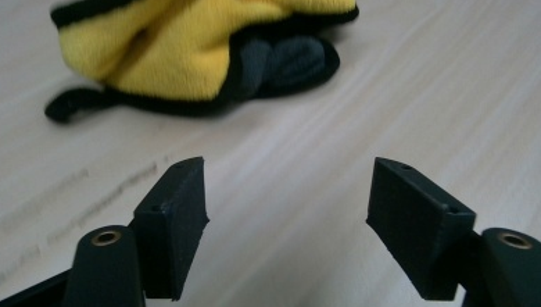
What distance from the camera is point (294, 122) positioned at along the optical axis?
18.4 centimetres

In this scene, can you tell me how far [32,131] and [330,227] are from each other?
184 mm

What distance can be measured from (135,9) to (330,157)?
0.128 meters

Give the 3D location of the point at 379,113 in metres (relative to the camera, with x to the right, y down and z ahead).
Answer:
(0.068, -0.025, 0.190)

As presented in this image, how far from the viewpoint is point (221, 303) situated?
12.6 cm

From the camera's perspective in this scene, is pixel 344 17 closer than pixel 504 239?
No

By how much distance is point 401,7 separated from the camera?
0.261m

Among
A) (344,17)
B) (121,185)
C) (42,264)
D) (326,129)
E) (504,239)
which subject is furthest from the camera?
(344,17)

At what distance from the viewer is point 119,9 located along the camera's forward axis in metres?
0.149

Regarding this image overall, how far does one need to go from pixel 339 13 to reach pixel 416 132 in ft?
0.299

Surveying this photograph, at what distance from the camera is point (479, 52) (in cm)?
22.6

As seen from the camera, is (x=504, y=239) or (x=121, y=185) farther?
(x=121, y=185)

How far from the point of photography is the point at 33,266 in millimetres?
133

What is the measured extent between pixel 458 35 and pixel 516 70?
4.8cm

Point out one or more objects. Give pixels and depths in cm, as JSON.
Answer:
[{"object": "cloth", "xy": [197, 47], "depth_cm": 16.7}]

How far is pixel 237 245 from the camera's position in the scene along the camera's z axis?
0.141 meters

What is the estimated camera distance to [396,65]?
0.216 meters

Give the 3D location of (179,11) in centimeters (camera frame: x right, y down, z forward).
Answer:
(-4.9, -7.6, 16.0)
